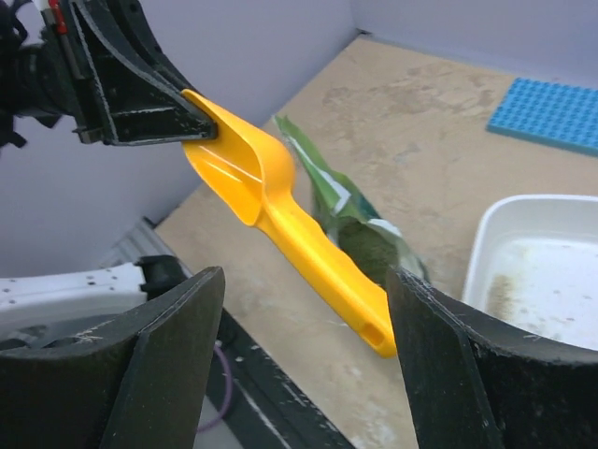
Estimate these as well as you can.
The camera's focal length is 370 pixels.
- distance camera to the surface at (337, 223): 35 cm
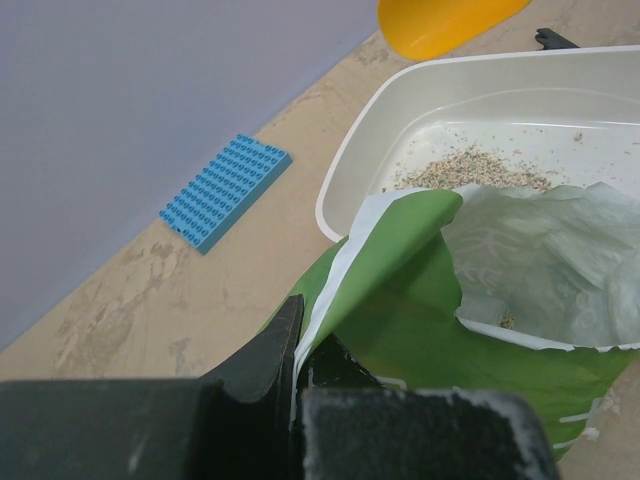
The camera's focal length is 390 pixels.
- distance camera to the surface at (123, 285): 57 cm
